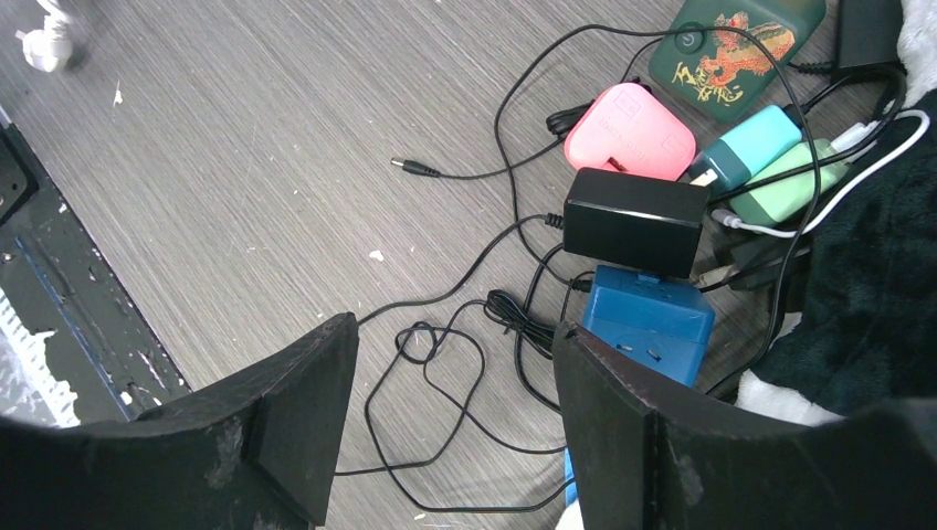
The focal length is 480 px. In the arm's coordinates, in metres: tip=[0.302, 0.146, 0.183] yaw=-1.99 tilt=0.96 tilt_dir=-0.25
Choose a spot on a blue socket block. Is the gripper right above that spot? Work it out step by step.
Blue socket block: at (649, 314)
Spot straight below the gripper: (513, 315)
Offset right in the image ≈ 0.073 m
Offset up in the image ≈ 0.003 m
Image right, in the arm's axes = (cos(yaw), sin(yaw)) = (cos(-1.99), sin(-1.99)) = (-0.407, -0.913)
Image up, in the arm's axes = (-sin(yaw), cos(yaw)) = (0.913, -0.407)
Move = offset right × image right + offset up × image up = 0.073 × (-0.407, -0.913) + 0.003 × (0.913, -0.407) = (-0.027, -0.068) m
Goal = tip + move = (0.302, 0.146) + (-0.027, -0.068) = (0.275, 0.078) m
Length of the move = √((-0.027)² + (-0.068)²) = 0.073 m
Lined up (within 0.02 m)? 0.073 ≥ 0.02, so no
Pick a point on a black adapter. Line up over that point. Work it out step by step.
Black adapter: at (632, 215)
Spot straight below the gripper: (513, 315)
Offset right in the image ≈ 0.067 m
Offset up in the image ≈ 0.053 m
Image right, in the arm's axes = (cos(yaw), sin(yaw)) = (cos(-1.99), sin(-1.99)) = (-0.407, -0.913)
Image up, in the arm's axes = (-sin(yaw), cos(yaw)) = (0.913, -0.407)
Move = offset right × image right + offset up × image up = 0.067 × (-0.407, -0.913) + 0.053 × (0.913, -0.407) = (0.021, -0.083) m
Goal = tip + move = (0.302, 0.146) + (0.021, -0.083) = (0.323, 0.063) m
Length of the move = √(0.021² + (-0.083)²) = 0.086 m
Lined up before the move (within 0.02 m)? 0.086 ≥ 0.02, so no
